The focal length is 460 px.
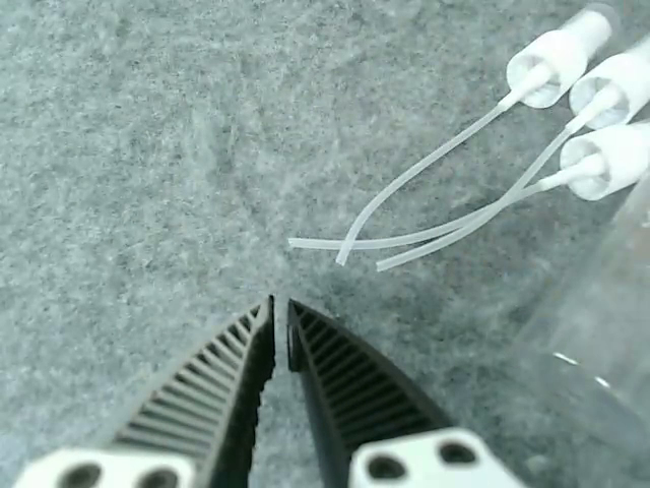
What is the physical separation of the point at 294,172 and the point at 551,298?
0.104 meters

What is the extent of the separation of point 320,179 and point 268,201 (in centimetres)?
2.2

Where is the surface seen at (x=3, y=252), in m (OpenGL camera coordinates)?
(-0.126, -0.002, -0.181)

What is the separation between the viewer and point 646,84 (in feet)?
0.535

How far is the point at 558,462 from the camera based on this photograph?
0.474ft

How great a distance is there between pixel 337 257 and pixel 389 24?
102 millimetres

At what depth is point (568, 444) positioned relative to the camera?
0.146 m

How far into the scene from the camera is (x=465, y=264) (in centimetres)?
16.5

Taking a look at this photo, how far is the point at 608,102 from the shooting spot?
0.542ft

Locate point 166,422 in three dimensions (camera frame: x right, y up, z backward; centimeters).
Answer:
(-3.1, -3.4, -9.0)

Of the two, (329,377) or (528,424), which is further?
(528,424)

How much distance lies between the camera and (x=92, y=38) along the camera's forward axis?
203 millimetres

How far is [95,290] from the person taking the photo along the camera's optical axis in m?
0.174

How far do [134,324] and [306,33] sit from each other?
0.137 meters

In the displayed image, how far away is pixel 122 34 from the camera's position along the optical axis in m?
0.202

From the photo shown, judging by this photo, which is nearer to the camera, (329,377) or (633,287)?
(329,377)

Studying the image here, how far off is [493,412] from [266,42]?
0.168 m

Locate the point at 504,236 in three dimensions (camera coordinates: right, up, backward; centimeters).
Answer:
(6.5, 0.4, -16.6)

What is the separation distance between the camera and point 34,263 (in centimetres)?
17.8

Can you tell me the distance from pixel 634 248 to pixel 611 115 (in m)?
0.050
